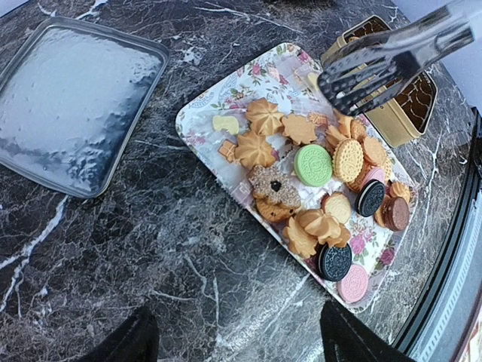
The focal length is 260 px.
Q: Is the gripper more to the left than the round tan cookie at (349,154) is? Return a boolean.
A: True
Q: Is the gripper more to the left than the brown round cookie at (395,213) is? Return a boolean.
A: True
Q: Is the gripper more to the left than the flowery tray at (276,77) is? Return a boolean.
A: True
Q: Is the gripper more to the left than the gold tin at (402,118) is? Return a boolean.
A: True
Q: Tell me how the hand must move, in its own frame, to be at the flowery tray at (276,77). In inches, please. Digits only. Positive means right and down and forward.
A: 1.9, -3.3, 10.3
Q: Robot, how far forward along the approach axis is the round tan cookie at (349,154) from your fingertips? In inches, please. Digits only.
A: 7.3
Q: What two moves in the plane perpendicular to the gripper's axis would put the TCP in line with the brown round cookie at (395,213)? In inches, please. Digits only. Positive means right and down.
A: 7.7, 2.3
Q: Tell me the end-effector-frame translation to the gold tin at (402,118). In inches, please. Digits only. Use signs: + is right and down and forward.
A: 8.8, -1.8, 9.5
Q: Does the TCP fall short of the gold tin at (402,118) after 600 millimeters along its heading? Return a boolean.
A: False
